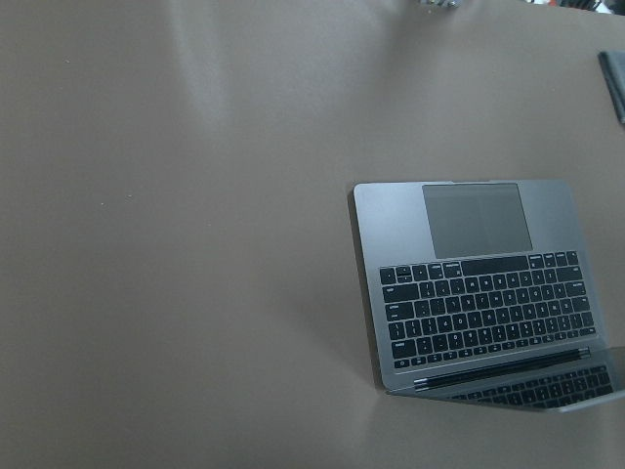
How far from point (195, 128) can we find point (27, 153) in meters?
0.148

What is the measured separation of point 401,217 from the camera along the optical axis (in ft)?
1.612

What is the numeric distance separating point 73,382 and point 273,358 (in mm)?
166

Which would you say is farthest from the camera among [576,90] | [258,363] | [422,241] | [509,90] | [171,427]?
[576,90]

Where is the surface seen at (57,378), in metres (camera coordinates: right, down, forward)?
(-0.205, 0.113, 0.363)

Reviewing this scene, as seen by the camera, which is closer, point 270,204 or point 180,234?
point 180,234

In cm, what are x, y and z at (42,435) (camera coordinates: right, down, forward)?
(-21.0, 15.4, 35.0)

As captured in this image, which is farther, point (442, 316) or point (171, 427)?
point (442, 316)

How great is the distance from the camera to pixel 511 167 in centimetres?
57.1

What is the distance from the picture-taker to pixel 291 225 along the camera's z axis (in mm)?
458

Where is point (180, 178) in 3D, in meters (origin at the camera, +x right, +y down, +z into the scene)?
(-0.126, -0.056, 0.433)

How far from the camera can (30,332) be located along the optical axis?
0.364 meters

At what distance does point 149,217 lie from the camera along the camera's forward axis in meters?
0.415

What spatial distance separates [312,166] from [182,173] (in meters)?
0.133

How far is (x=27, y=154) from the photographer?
1.295 ft

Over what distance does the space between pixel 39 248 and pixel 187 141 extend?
6.35 inches

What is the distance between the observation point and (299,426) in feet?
1.359

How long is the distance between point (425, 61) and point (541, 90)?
184 millimetres

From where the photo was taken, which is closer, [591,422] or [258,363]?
[258,363]

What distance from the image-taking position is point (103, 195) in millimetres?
407

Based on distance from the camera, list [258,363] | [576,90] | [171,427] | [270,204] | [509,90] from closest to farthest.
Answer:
[171,427], [258,363], [270,204], [509,90], [576,90]

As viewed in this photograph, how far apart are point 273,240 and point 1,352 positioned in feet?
0.794

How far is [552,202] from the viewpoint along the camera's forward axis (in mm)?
567
